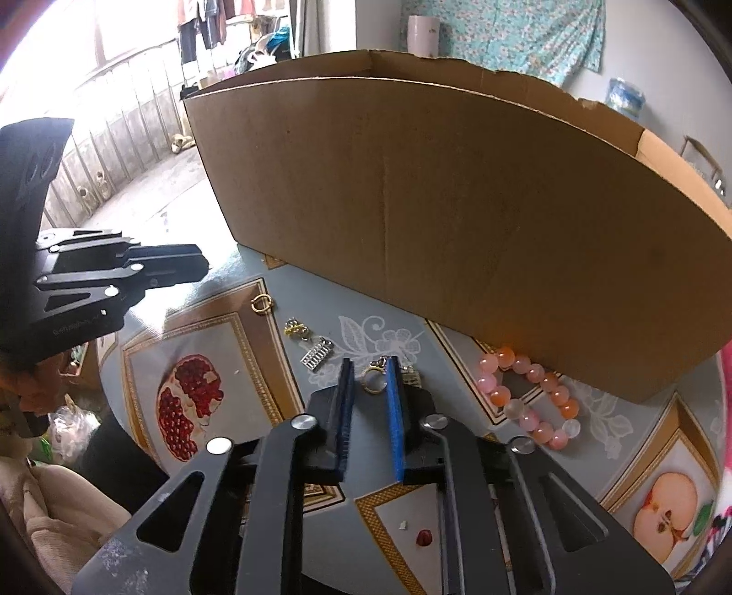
> Depth comparison between the surface at x=399, y=348 and the surface at x=311, y=409: which is farther?
(A) the surface at x=399, y=348 (B) the surface at x=311, y=409
(A) the surface at x=399, y=348
> how far the surface at x=477, y=371 from the surface at x=359, y=275
(A) 0.076 meters (B) 0.139 meters
(A) 0.076 meters
> camera to the surface at x=307, y=288 distance pls
(A) 0.428 meters (B) 0.261 meters (C) 0.159 meters
(C) 0.159 meters
> I want to know how far the surface at x=477, y=371 is from the camera.
(A) 0.080 meters (B) 0.127 meters (C) 0.051 meters (D) 0.032 meters
(B) 0.127 meters
> The surface at x=514, y=386 or the surface at x=302, y=124: which one is farther away from the camera?
(A) the surface at x=302, y=124 (B) the surface at x=514, y=386
(B) the surface at x=514, y=386
> Camera-to-surface at x=359, y=275 range?
(A) 0.067 meters (B) 0.142 meters
(B) 0.142 meters
> Checking: how far is the surface at x=311, y=409 from the surface at x=302, y=124?
(A) 0.299 meters (B) 0.171 meters (C) 0.098 meters (D) 0.522 meters
(C) 0.098 meters
